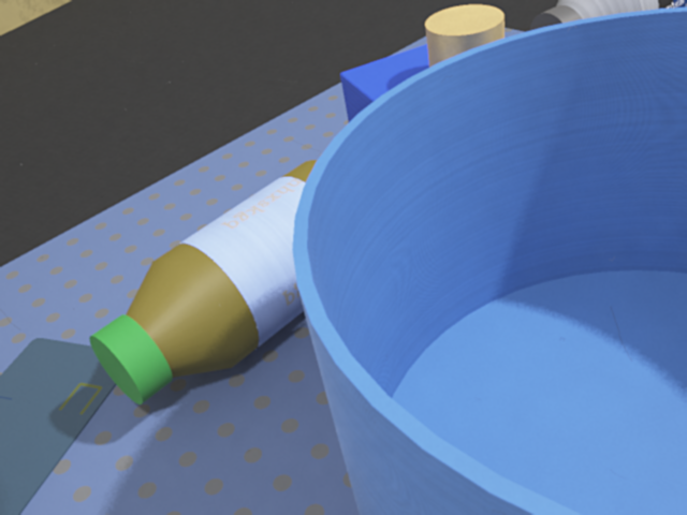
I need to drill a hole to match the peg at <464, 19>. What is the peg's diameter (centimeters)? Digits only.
3
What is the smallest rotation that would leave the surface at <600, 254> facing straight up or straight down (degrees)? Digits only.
89
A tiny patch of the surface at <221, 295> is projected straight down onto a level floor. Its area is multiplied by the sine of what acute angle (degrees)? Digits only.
39
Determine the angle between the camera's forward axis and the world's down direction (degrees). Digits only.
53
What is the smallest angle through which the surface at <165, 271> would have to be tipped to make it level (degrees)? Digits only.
28
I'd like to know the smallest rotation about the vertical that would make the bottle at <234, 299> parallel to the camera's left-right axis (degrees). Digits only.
46
